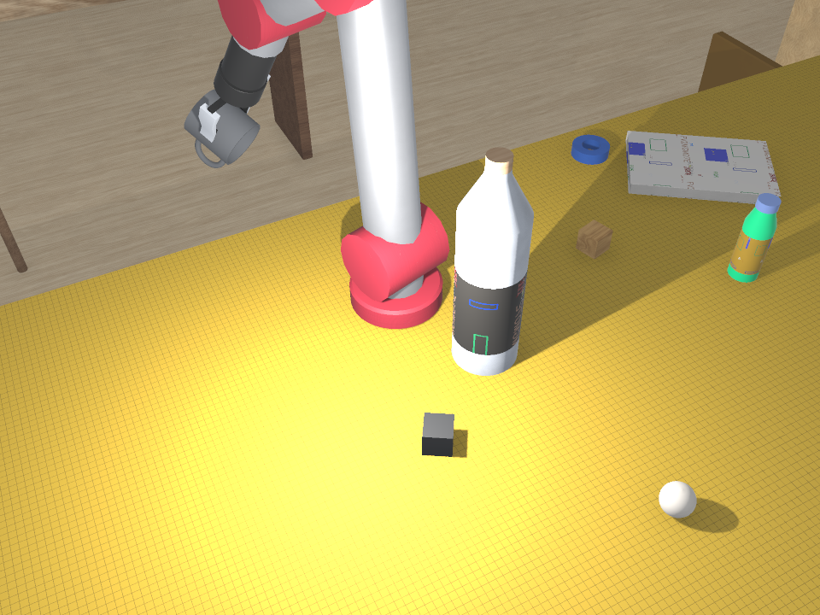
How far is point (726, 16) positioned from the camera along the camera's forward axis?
3.454 meters

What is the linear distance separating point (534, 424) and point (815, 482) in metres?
0.326

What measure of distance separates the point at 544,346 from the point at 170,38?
281.6cm

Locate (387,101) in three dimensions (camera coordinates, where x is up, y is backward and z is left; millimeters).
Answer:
(233, -918, 26)

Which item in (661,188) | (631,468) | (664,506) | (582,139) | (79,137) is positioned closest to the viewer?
(664,506)

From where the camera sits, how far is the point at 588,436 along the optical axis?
98.7cm

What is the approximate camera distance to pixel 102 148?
2787 millimetres

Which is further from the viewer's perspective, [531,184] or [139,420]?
[531,184]

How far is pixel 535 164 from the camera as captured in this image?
1.398 metres

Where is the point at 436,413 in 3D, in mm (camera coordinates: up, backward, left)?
(-127, -969, -32)

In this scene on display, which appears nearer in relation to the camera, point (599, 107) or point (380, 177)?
point (380, 177)

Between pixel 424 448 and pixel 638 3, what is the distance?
10.334 feet

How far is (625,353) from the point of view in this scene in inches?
42.66

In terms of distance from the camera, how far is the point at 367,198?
1014 millimetres

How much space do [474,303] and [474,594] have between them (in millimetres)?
330

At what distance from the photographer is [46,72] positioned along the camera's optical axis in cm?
317.3

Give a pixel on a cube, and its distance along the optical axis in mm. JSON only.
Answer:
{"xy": [594, 239], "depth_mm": 1199}

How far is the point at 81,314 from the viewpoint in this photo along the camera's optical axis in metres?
1.147
